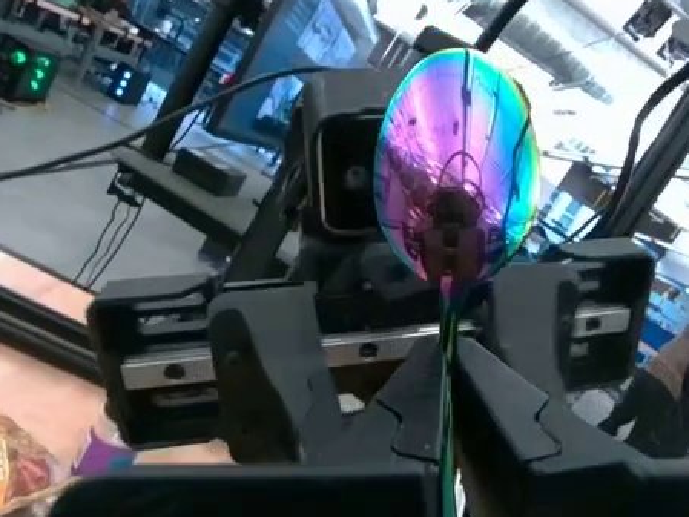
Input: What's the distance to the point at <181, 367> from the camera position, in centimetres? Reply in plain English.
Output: The camera is separated from the point at <181, 367> by 16.2cm.
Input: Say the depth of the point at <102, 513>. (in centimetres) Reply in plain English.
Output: The distance between the lens and the point at <102, 513> is 3.7cm.
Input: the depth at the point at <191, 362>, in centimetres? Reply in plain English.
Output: The point at <191, 362> lies at roughly 16.2cm from the camera.
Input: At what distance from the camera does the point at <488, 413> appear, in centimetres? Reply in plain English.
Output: In this image, the depth of the point at <488, 413> is roughly 6.9cm.
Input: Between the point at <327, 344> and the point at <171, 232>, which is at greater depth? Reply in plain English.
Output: Looking at the point at <327, 344> and the point at <171, 232>, the one further back is the point at <171, 232>.
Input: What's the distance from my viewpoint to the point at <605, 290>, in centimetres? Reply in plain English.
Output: From the lens, the point at <605, 290> is about 17.5cm away.
